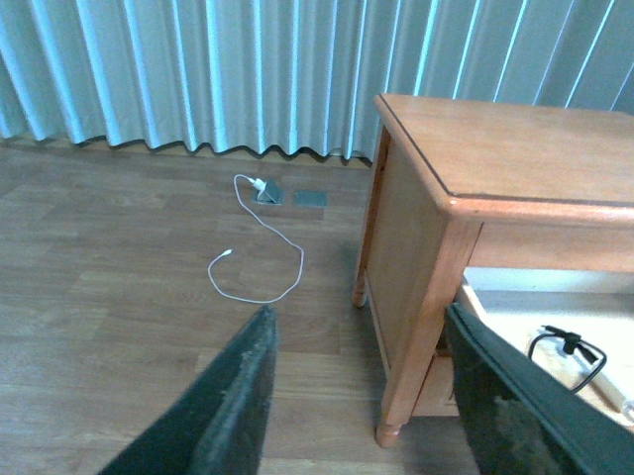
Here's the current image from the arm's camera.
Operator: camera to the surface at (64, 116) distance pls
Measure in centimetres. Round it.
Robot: ~170cm.
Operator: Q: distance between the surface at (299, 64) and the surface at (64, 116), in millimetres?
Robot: ~1040mm.
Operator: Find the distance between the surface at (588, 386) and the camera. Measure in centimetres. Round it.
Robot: ~47cm.
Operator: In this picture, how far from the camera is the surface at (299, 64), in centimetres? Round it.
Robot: ~164cm.
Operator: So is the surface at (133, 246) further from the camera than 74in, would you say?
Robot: No.
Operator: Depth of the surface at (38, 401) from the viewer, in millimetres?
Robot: ~748mm.
